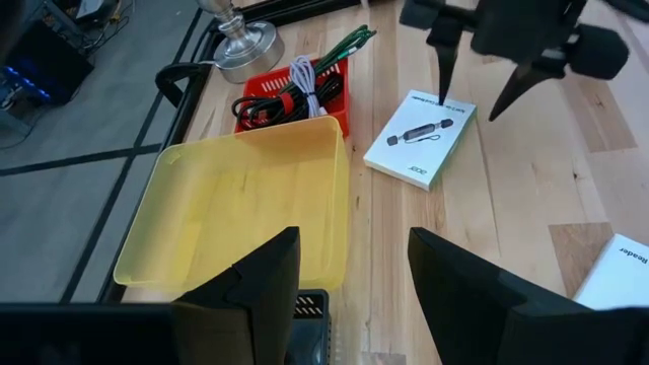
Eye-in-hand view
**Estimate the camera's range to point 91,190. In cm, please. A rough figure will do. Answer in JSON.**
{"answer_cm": 205}

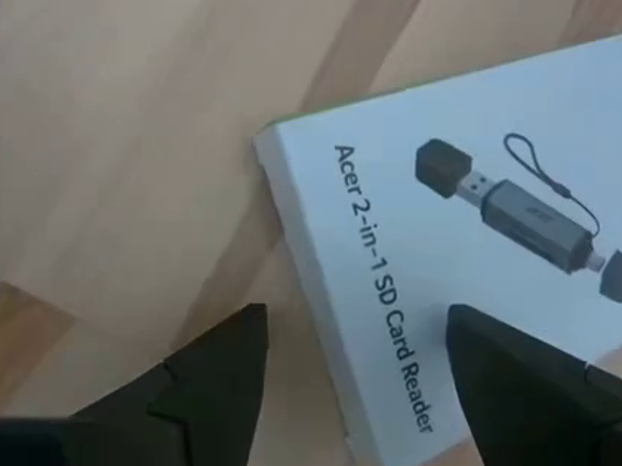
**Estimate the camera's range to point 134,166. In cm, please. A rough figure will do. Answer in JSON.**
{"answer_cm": 10}

